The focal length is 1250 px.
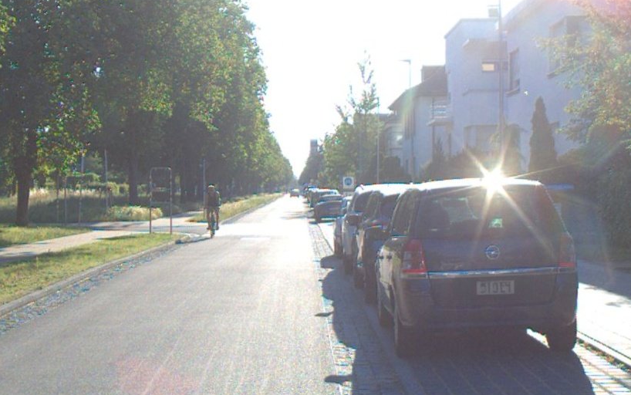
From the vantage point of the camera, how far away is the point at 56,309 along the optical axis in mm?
17260

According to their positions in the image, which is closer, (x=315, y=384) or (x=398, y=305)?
(x=315, y=384)

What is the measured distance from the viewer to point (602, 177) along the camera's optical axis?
31.6 meters

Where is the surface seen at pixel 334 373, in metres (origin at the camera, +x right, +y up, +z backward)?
(0.16, -1.48, -11.09)

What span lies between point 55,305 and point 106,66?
23.7 m

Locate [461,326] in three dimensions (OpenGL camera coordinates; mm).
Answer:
(1314, -1115, -11332)

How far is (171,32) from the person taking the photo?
138 ft

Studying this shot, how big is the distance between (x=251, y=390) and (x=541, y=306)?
9.58 feet

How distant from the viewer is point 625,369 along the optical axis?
10.8 m

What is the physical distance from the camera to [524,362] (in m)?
11.4

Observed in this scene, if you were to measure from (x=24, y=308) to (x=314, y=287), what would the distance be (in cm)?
500

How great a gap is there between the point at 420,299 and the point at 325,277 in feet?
37.6

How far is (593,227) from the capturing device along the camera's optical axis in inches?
1254

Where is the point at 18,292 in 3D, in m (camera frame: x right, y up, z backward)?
(-4.63, -1.41, -19.19)

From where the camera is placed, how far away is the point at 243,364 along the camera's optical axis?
11.5 meters

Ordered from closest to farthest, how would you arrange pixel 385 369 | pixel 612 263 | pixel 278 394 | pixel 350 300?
pixel 278 394
pixel 385 369
pixel 350 300
pixel 612 263

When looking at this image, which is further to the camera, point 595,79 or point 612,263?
point 612,263

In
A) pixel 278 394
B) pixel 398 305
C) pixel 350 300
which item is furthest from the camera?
pixel 350 300

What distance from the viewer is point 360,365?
38.5 ft

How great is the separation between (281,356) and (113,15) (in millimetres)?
29446

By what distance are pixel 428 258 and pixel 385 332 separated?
117 inches

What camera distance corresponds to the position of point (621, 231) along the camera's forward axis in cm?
2639
